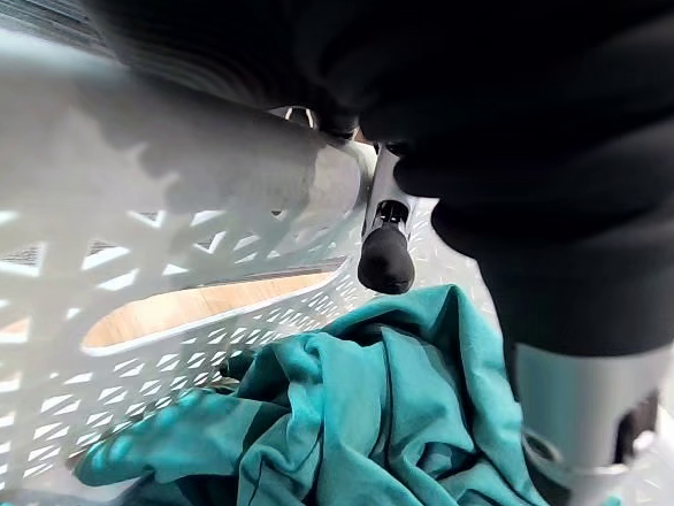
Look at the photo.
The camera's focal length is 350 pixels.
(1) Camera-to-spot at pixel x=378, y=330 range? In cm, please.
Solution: It's roughly 14.9 cm from the lens.
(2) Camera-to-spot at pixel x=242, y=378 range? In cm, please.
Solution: It's roughly 16.7 cm from the lens.
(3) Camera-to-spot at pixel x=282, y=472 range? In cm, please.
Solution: It's roughly 11.7 cm from the lens.
